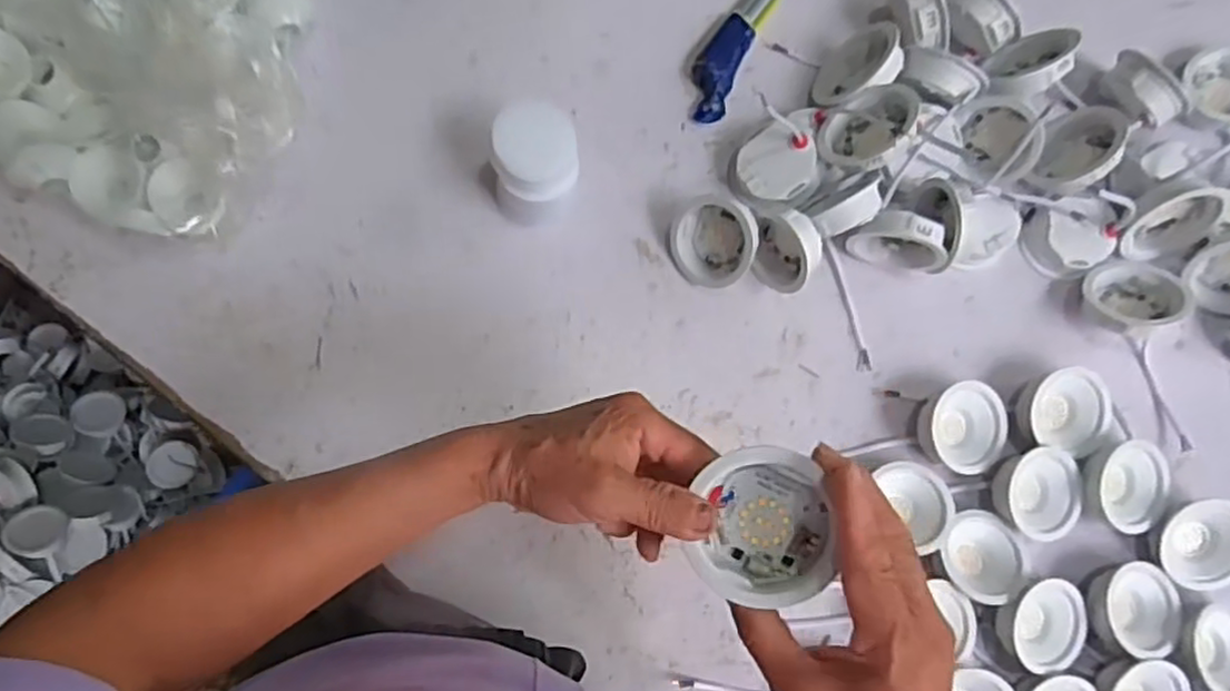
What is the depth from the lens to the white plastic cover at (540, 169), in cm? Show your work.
Edge pixels: (534, 99), (534, 223)
Actual size parallel to the image plane ≈ 9.8 cm
Size in pixels = 223 − 99 = 124 px
Focal length ≈ 740 px
Depth = focal length × actual size / size in pixels = 740 × 9.8 / 124 = 58.5 cm
